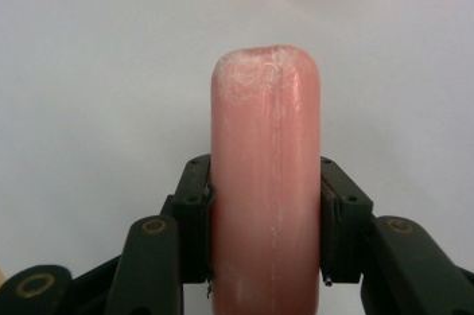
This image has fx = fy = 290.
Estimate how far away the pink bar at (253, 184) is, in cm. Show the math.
Real size ≈ 2.8 cm
Edge pixels: (213, 184), (319, 184)
Apparent size = 319 - 213 = 106 px
Distance from the camera = focal length · real size / apparent size = 290 · 2.8 / 106 = 7.7 cm
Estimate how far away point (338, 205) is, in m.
0.07
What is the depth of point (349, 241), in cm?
7.4
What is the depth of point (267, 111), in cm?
7.2
